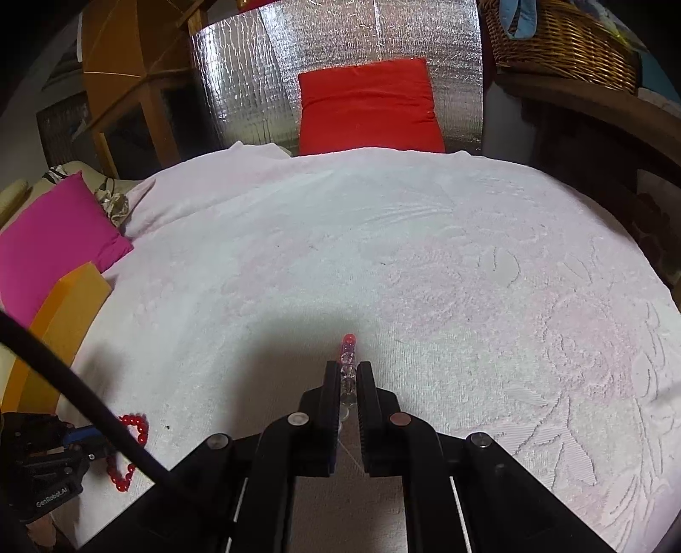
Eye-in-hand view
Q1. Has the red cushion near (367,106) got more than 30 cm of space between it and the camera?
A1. Yep

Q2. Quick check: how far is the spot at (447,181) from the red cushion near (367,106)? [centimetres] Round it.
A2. 41

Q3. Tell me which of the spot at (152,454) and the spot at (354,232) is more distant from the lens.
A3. spot at (354,232)

